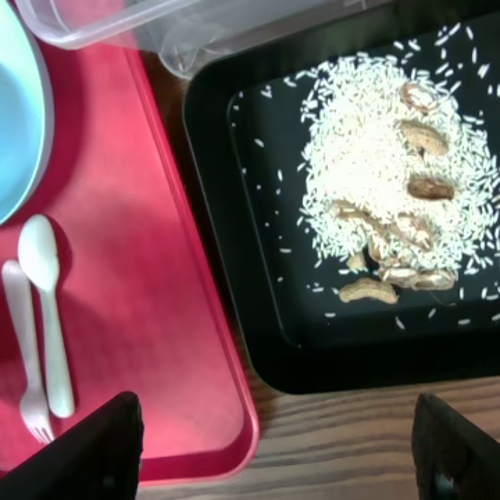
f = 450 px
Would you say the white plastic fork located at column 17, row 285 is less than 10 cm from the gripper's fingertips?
no
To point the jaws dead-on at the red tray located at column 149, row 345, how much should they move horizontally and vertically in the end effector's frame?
left by 9.1 cm, down by 12.3 cm
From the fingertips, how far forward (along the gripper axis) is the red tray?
18.9 cm
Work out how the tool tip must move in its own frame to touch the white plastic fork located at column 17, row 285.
left by 19.1 cm, down by 8.9 cm, forward by 21.4 cm
